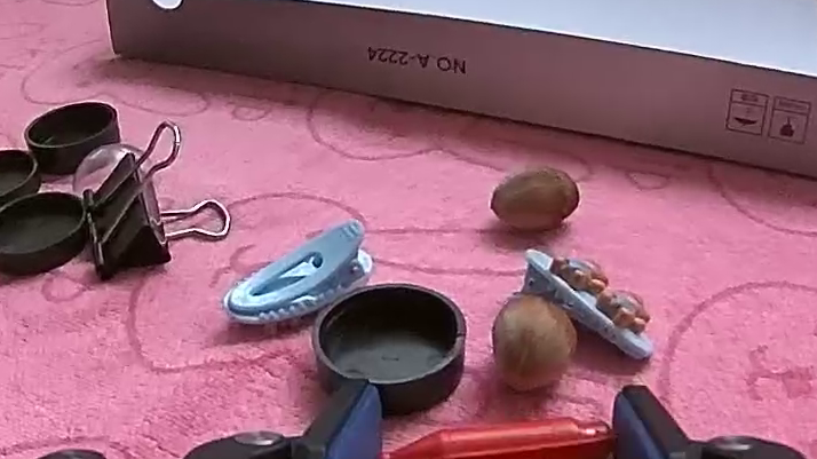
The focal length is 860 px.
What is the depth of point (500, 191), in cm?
23.4
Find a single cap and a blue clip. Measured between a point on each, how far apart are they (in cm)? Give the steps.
Single cap: pixel (391, 345), depth ≈ 19.0 cm
Blue clip: pixel (300, 270), depth ≈ 20.2 cm
Gap across the image ≈ 2.8 cm
Depth gap = 20.2 - 19.0 = 1.2 cm
Total distance = √(gap across the image² + depth gap²) = √(2.8² + 1.2²) = 3.0 cm
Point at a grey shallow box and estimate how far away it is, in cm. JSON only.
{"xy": [494, 41], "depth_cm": 28.0}
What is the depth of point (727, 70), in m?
0.258
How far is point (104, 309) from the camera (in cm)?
20.2
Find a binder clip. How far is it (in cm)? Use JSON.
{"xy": [134, 219], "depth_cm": 21.2}
